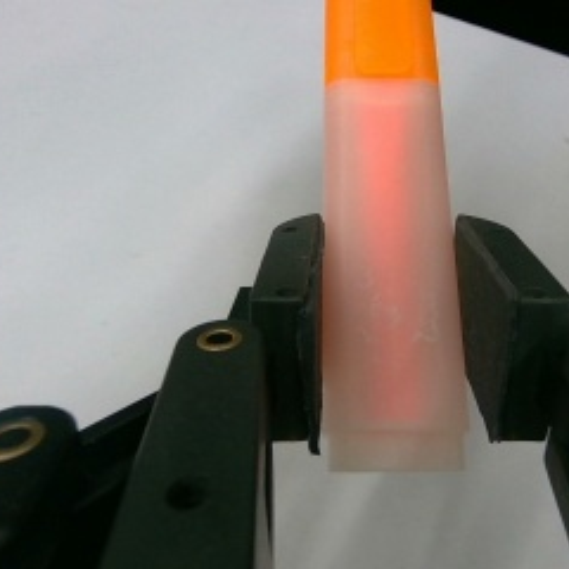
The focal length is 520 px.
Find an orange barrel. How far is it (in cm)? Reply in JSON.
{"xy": [380, 41], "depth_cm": 10.6}
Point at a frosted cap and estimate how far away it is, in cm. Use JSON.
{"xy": [390, 309], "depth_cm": 9.2}
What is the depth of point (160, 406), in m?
0.06
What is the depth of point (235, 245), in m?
0.18
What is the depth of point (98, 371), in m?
0.16
